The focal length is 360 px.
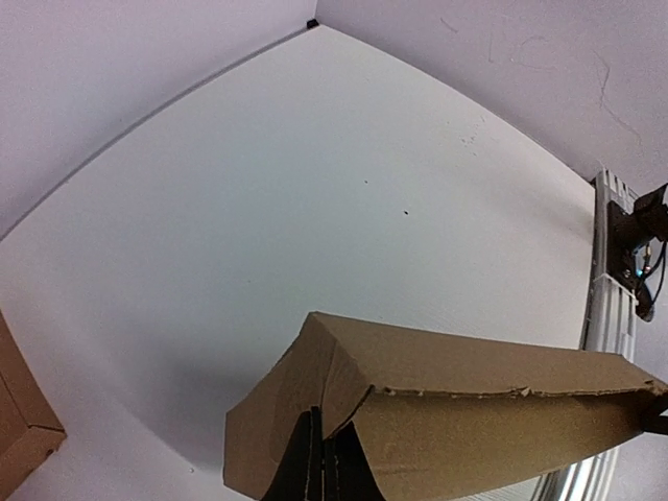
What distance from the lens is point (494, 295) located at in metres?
0.413

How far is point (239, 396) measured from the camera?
0.311 meters

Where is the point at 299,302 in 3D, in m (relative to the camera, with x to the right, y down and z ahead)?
(-0.026, 0.061, 0.370)

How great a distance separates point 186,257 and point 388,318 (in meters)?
0.231

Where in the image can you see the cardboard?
(480, 397)

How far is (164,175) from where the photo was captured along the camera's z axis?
42.5cm

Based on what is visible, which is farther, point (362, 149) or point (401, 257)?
point (362, 149)

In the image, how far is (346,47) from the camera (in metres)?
0.673

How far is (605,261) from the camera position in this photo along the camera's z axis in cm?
47.0

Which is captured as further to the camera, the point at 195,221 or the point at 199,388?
the point at 195,221

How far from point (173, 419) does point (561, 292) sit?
0.516m

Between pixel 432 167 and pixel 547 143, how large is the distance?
0.357 meters

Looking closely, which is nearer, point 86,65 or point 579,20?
point 86,65

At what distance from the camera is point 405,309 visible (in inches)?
15.15

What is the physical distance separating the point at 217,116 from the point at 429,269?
14.69 inches

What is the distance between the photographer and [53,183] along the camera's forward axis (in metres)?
0.397

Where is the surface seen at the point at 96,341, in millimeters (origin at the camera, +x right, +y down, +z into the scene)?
(-233, 100, 305)

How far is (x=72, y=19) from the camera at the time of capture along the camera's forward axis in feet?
0.941
